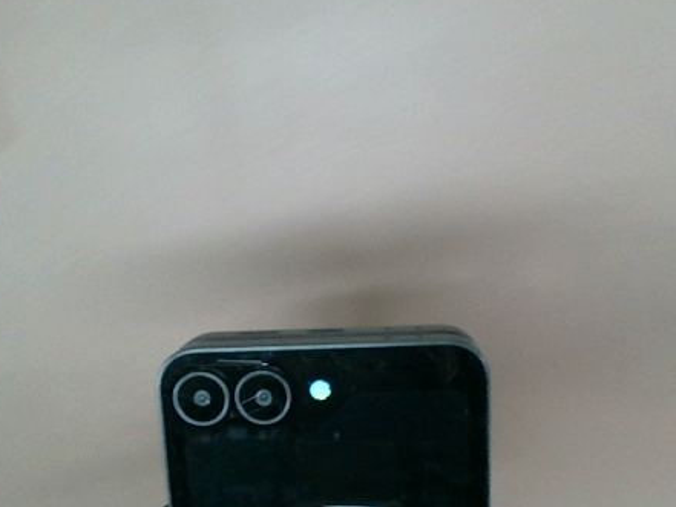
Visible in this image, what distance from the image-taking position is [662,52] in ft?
0.815

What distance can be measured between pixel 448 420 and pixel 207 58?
184 mm

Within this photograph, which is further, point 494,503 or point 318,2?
point 494,503

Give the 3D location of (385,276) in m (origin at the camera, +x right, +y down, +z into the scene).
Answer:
(0.021, 0.011, 0.264)

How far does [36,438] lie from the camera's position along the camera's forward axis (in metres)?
0.277

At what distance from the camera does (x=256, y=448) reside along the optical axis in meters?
0.131

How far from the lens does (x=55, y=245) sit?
10.33 inches

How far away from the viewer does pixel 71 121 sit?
0.834 ft

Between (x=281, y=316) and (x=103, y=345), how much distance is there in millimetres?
81

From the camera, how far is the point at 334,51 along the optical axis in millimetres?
249

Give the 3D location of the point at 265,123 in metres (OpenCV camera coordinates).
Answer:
(-0.029, -0.053, 0.254)

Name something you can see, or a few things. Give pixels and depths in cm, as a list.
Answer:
- black flip phone (325, 467): 13.0 cm

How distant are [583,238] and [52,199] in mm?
230

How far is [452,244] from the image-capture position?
0.859 ft

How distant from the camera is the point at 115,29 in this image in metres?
0.248

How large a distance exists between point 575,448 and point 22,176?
11.00 inches

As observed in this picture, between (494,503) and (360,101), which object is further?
(494,503)
